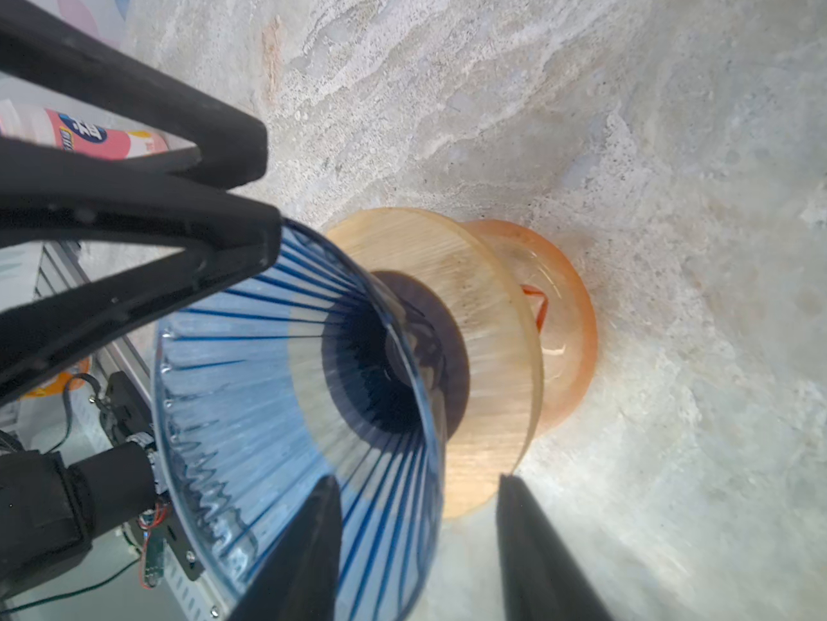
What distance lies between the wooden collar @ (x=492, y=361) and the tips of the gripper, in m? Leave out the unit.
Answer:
0.045
